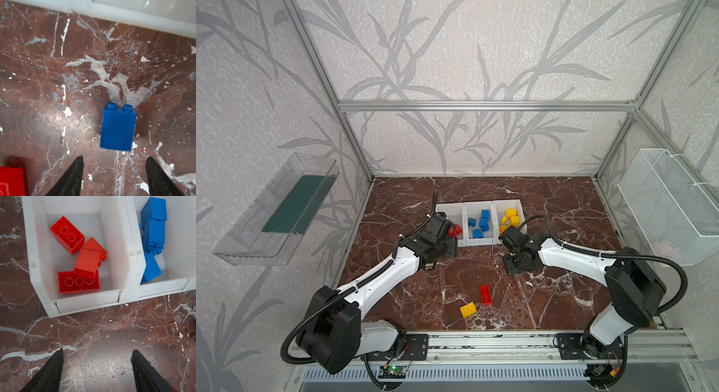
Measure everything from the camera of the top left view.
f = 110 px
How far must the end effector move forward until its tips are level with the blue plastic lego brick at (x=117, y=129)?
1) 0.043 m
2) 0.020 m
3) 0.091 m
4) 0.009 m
2

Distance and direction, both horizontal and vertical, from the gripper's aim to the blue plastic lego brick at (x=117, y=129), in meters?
0.003 m to the right, then 0.016 m up.

